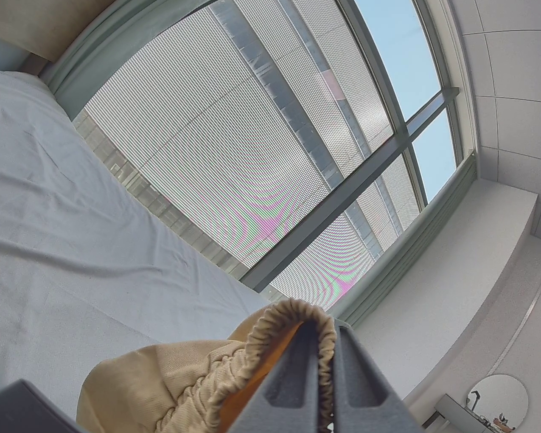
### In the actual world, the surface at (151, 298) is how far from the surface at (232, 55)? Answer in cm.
113.3 centimetres.

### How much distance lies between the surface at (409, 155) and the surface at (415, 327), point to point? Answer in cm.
151.8 centimetres.

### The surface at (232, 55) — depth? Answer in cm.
99.7 centimetres.

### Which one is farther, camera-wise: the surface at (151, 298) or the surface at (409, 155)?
The surface at (409, 155).

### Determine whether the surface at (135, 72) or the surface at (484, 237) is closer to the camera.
The surface at (135, 72).

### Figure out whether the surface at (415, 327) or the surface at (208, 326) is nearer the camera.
The surface at (208, 326).

